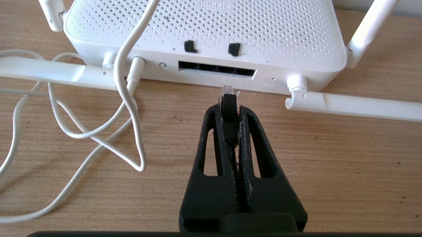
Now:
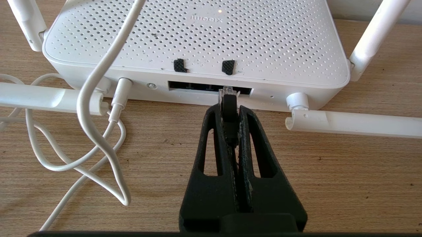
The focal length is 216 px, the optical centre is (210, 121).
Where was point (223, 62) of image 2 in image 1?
[230, 44]
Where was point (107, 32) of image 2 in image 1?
[123, 14]
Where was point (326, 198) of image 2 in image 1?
[320, 172]
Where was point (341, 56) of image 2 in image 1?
[340, 42]
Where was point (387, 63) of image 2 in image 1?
[384, 53]
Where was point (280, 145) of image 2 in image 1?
[279, 125]
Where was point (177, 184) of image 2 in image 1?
[185, 155]
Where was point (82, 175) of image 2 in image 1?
[99, 144]
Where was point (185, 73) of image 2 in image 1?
[194, 54]
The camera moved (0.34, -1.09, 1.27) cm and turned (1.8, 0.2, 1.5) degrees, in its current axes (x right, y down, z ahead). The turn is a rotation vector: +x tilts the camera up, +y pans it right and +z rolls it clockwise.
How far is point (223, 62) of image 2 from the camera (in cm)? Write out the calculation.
Match in image 1: (230, 44)
Lens distortion: small
Corrected for the turn = (230, 44) rotated by (-1.8, -0.2, -1.5) degrees = (227, 51)
Parallax in y = 51 - 62 = -11 px
Pixels from centre = 51 - 121 = -70 px
Depth = (focal length * move down - pixels from centre * move ahead) / parallax = (216 * (-1.09) - (-70) * 1.27) / (-11) = (-235.44 - (-88.9)) / (-11) = -146.54 / (-11) = 13.3 cm
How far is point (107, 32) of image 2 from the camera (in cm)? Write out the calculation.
Match in image 1: (123, 14)
Lens distortion: small
Corrected for the turn = (123, 14) rotated by (-1.8, -0.2, -1.5) degrees = (121, 24)
Parallax in x = 121 - 107 = 14 px
Pixels from centre = 121 - 210 = -89 px
Depth = (focal length * move right - pixels from centre * move ahead) / parallax = (216 * 0.34 - (-89) * 1.27) / 14 = (73.44 - (-113.03)) / 14 = 186.47 / 14 = 13.3 cm
